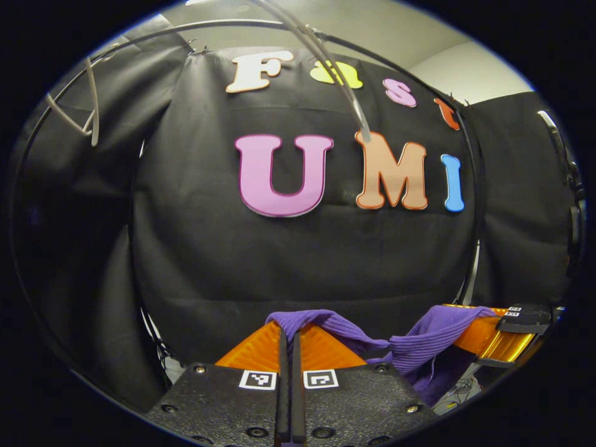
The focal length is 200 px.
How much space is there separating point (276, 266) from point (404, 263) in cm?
42.5

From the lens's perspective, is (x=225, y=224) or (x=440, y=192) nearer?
(x=225, y=224)

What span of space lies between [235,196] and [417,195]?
0.59 meters

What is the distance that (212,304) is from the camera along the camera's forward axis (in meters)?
0.50

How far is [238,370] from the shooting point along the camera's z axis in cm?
6.1

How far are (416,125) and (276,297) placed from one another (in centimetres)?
90.8

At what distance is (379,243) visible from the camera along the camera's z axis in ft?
1.96

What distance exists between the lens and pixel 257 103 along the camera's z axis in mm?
524

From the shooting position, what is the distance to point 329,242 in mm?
562

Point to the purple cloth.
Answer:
(395, 345)

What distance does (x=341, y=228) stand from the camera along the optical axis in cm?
56.6

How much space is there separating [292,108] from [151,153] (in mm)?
463

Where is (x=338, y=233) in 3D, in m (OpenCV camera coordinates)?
(0.116, 0.033, 0.566)

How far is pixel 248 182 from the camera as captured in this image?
518 mm

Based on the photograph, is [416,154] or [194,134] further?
[416,154]

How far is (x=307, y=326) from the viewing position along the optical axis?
0.12 m

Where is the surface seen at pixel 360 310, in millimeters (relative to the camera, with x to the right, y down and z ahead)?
(211, 325, 580)
